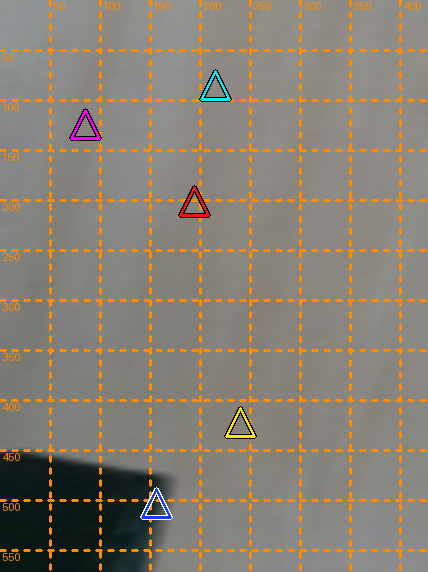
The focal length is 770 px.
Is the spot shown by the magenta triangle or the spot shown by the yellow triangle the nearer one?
The spot shown by the magenta triangle.
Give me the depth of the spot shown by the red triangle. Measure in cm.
22.1 cm.
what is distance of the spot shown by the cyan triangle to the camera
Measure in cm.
22.3 cm.
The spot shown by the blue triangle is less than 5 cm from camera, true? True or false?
False.
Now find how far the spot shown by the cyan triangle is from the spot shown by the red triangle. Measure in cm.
3.6 cm.
